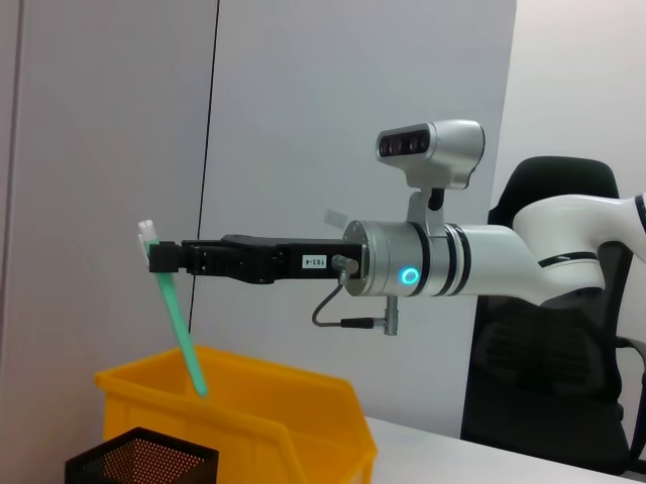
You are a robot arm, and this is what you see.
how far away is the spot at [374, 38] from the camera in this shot approximately 0.81 metres
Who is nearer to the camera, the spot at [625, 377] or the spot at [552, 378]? the spot at [552, 378]
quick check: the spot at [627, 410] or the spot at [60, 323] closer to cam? the spot at [60, 323]
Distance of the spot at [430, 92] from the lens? approximately 0.80 metres
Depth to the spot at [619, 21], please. approximately 2.22 metres
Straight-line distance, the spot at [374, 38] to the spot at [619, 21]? approximately 1.82 metres
